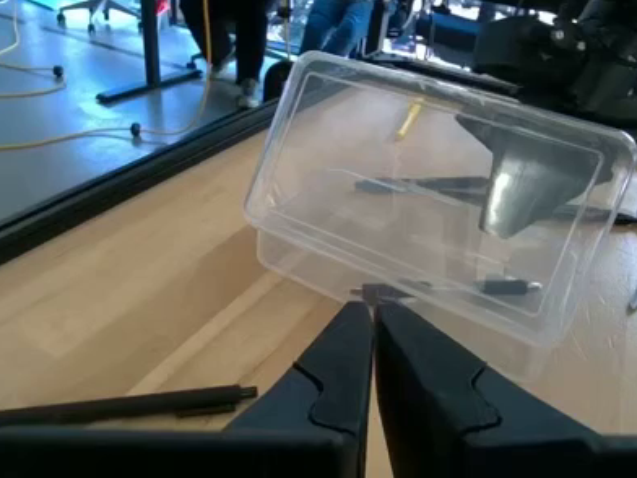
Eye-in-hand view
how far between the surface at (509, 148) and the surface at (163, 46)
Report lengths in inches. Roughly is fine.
About 128 inches, straight-line.
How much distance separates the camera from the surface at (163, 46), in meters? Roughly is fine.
It's about 3.14 meters away.
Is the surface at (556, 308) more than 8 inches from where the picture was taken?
yes
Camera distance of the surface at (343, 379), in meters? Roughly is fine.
It's roughly 0.07 meters from the lens.
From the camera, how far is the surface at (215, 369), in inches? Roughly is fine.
Its depth is about 11 inches.
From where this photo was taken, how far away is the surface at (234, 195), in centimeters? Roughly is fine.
45 centimeters or so.
